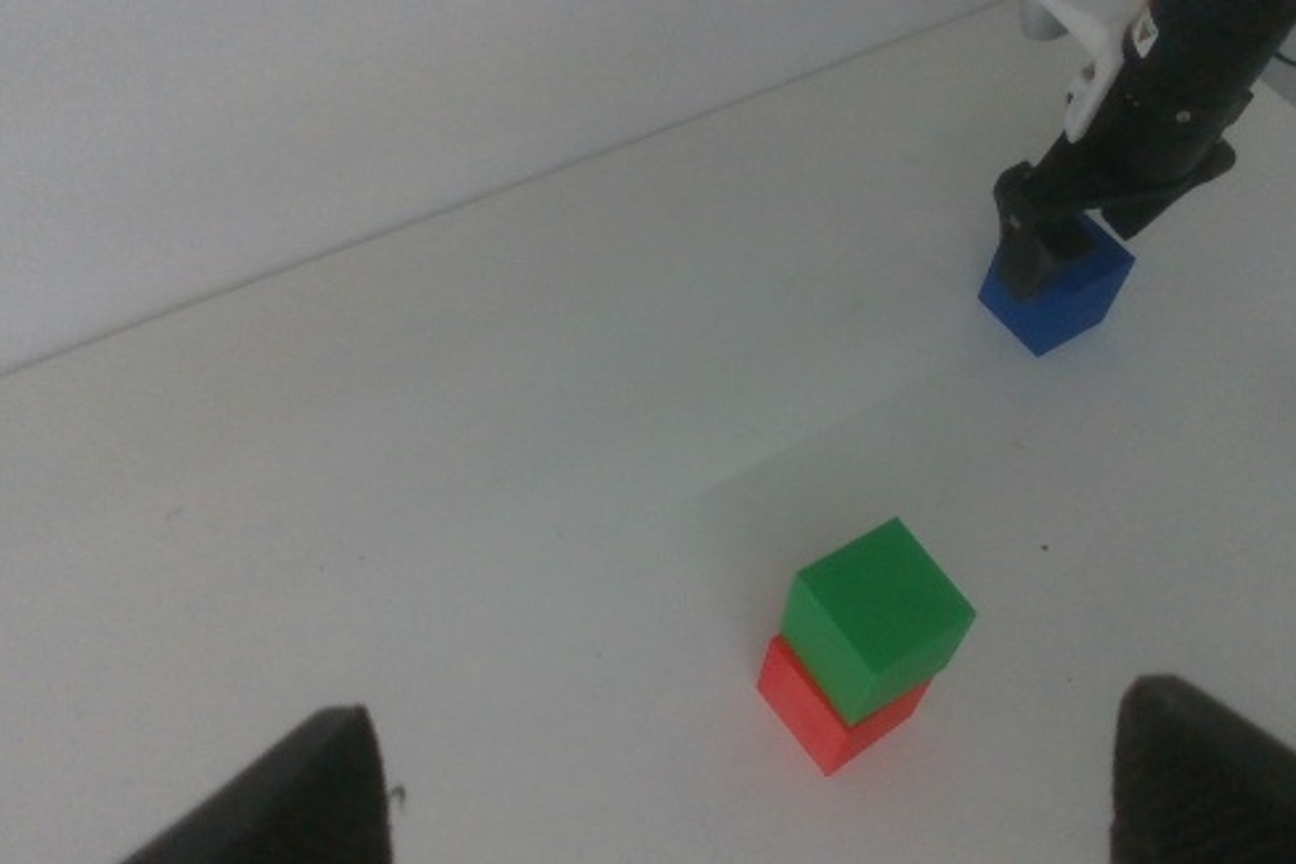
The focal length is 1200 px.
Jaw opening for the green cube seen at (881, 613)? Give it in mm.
64 millimeters
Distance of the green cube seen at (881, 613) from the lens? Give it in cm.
42.9 centimeters
